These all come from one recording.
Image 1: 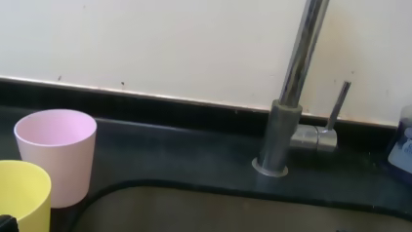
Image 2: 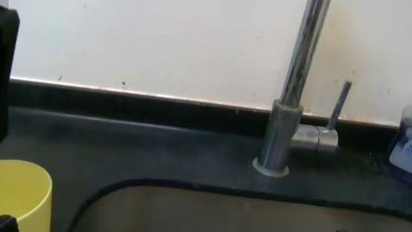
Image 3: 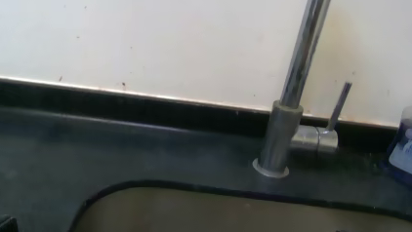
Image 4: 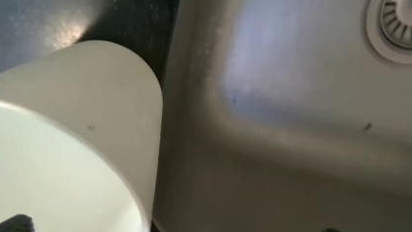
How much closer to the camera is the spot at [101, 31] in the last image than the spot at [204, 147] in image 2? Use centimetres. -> 32.9 cm.
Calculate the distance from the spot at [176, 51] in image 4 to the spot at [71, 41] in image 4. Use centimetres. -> About 5.1 cm.
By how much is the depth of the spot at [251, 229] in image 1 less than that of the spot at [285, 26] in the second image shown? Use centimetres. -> 8.0 cm.
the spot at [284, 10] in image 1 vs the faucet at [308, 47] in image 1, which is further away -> The spot at [284, 10] in image 1.
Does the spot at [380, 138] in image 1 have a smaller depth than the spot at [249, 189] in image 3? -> No.
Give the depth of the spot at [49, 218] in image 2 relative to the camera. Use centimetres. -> About 22.4 cm.
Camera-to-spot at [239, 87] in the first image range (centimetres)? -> About 51.2 cm.
